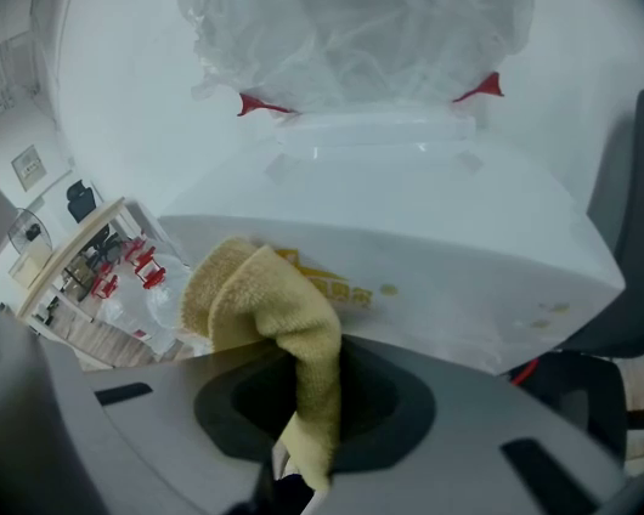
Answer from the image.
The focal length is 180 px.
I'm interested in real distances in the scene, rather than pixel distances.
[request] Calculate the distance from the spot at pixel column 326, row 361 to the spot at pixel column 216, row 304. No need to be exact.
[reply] 59 mm
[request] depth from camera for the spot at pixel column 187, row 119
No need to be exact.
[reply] 339 mm
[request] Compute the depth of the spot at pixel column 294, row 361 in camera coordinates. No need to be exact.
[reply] 86 mm
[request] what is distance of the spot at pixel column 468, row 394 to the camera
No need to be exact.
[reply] 45 mm
